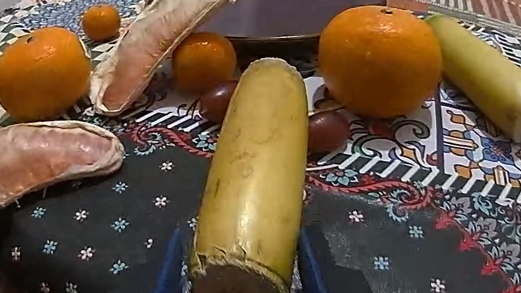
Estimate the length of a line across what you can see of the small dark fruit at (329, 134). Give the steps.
Physical size ≈ 1.9 cm
Opposite edges: (329, 111), (329, 151)
Size in pixels = 151 - 111 = 40 px
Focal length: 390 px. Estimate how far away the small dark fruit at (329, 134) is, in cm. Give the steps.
Depth = focal length × physical size / size in pixels = 390 × 1.9 / 40 = 18.5 cm
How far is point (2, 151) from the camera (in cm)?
16.2
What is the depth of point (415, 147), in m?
0.182
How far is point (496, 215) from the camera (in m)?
0.144
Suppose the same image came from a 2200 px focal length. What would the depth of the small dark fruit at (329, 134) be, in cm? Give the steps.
Depth = focal length × physical size / size in pixels = 2200 × 1.9 / 40 = 104.5 cm
